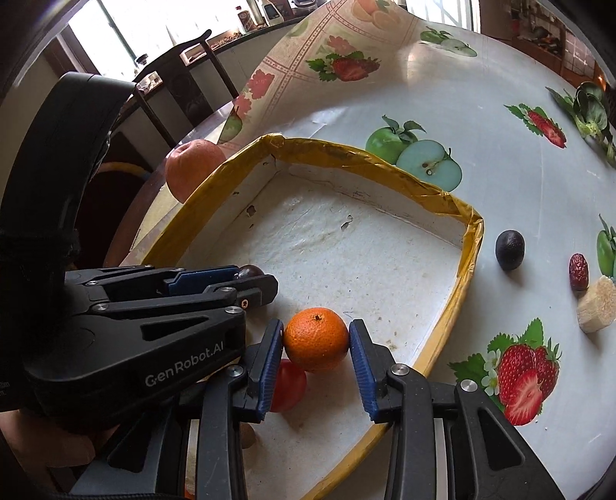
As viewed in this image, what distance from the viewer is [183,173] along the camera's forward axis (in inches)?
7.67

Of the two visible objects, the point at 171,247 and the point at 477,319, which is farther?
the point at 171,247

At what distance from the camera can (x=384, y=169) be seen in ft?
0.47

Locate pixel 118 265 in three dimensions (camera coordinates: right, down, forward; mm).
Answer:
(-338, 2, 309)

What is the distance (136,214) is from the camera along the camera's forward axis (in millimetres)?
358

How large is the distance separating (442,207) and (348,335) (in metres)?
0.10

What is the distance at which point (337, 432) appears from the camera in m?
0.11

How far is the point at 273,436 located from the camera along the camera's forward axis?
119 millimetres

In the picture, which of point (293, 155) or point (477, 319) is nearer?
point (477, 319)

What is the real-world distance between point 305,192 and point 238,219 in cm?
6.4

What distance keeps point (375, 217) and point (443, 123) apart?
127mm

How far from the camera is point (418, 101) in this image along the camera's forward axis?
0.19 meters

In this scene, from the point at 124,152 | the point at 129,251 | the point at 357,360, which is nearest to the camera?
the point at 357,360

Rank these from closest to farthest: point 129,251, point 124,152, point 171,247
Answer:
1. point 171,247
2. point 129,251
3. point 124,152

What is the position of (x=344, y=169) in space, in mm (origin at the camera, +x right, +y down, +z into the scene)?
(23, -71, 166)

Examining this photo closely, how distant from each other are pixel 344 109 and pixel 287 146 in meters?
0.10

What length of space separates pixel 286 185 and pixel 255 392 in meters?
0.17

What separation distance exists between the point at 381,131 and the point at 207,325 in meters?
0.21

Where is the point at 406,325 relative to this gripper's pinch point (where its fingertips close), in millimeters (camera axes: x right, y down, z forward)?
(54, 0, 2)

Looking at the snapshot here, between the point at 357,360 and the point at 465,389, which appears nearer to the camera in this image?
the point at 465,389

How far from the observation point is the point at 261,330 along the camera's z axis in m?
0.15

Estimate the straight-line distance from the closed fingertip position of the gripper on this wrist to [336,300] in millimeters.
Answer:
29

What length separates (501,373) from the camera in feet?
0.34

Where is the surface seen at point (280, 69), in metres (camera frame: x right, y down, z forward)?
(-0.042, -0.248, 0.224)

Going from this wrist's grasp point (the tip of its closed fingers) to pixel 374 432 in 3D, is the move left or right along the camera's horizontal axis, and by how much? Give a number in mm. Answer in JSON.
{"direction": "right", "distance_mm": 25}

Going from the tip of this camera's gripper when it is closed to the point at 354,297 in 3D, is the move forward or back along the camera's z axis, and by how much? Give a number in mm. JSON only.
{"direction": "forward", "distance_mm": 20}

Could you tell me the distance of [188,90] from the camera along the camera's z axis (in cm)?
71.0
